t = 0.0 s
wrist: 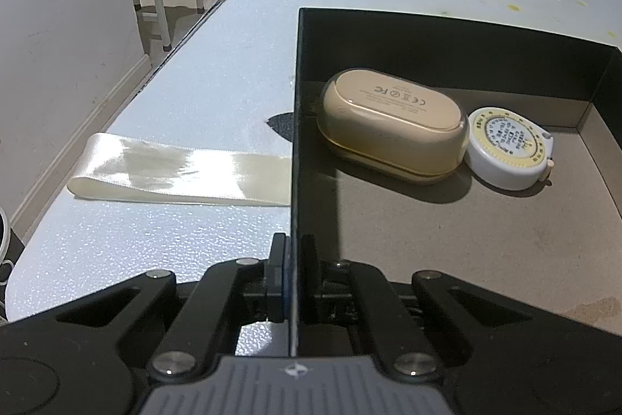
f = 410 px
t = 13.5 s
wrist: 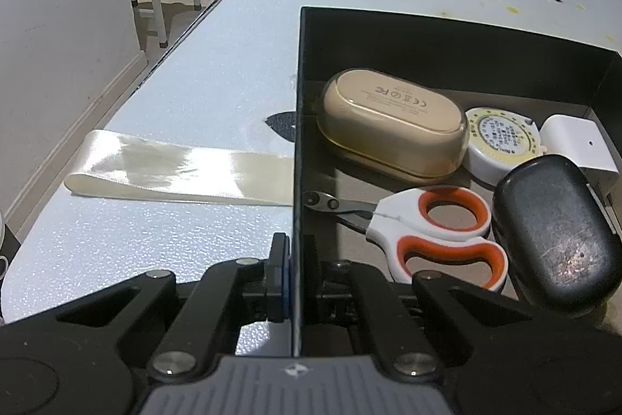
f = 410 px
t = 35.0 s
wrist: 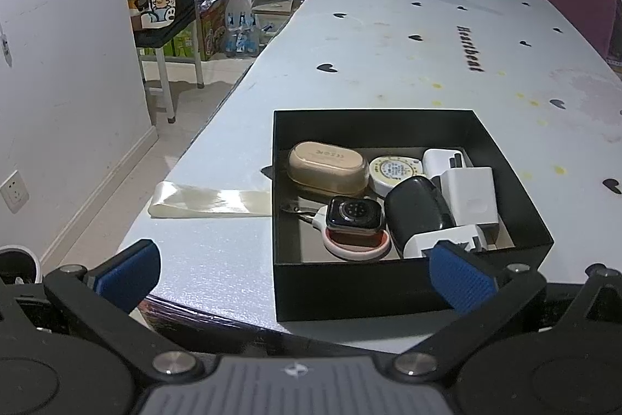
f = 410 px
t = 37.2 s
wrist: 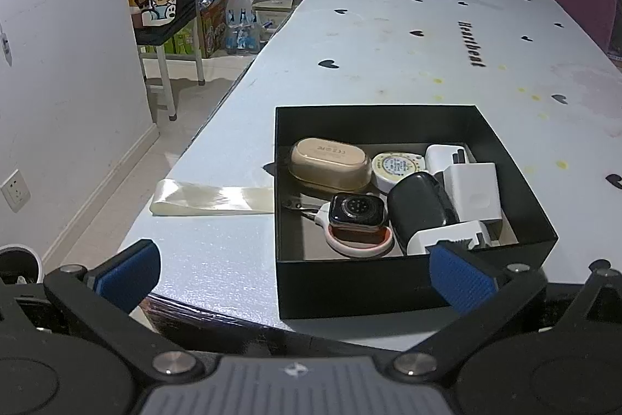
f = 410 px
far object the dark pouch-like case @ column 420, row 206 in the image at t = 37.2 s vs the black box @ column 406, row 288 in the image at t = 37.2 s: the dark pouch-like case
